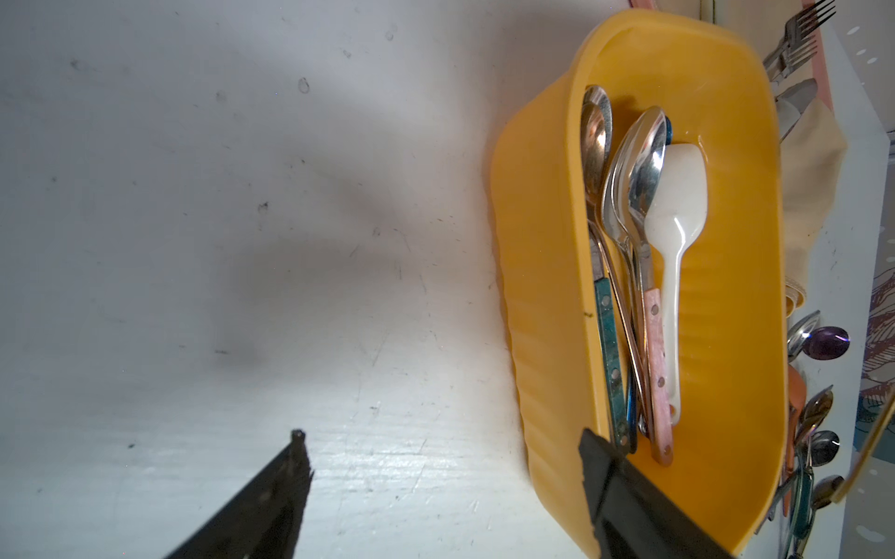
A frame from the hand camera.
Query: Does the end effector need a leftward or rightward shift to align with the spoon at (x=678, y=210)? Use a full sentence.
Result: The lateral correction needed for the spoon at (x=678, y=210) is to the right.
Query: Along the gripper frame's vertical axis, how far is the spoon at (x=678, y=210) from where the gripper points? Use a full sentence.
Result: The TCP, moving up or down in the gripper frame to center on the spoon at (x=678, y=210), needs to go 32 millimetres up.
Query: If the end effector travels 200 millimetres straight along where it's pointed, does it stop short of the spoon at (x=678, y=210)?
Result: Nope.
